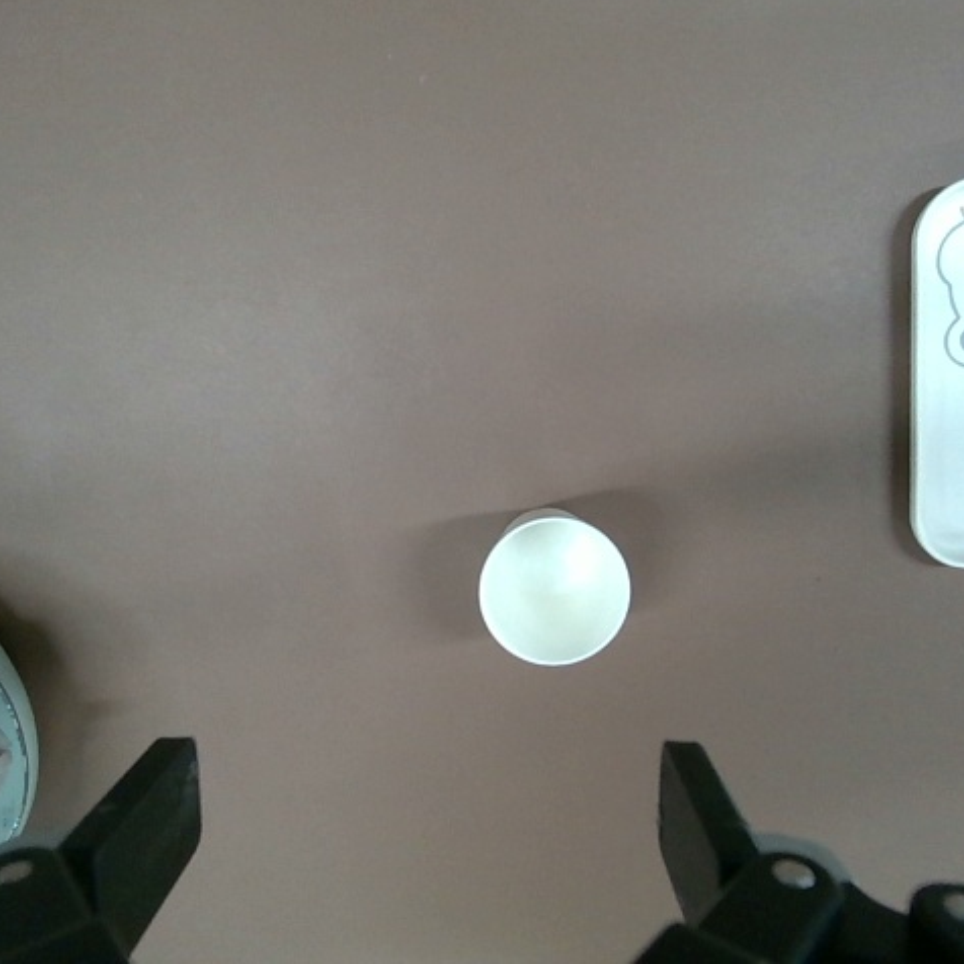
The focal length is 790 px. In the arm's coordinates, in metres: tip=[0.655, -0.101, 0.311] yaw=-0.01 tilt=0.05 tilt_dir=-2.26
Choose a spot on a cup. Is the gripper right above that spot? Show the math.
Cup: at (533, 574)
Spot straight below the gripper: (479, 521)
Offset right in the picture ≈ 0.031 m
Offset up in the picture ≈ -0.026 m
Picture right, in the arm's axes = (cos(yaw), sin(yaw)) = (cos(-0.01), sin(-0.01)) = (1.000, -0.010)
Picture up, in the arm's axes = (-sin(yaw), cos(yaw)) = (0.010, 1.000)
Move = offset right × picture right + offset up × picture up = 0.031 × (1.000, -0.010) + (-0.026) × (0.010, 1.000) = (0.031, -0.026) m
Target = tip + move = (0.655, -0.101) + (0.031, -0.026) = (0.686, -0.127) m
Distance to move = √(0.031² + (-0.026)²) = 0.040 m
Lined up (within 0.02 m)? 0.040 ≥ 0.02, so no
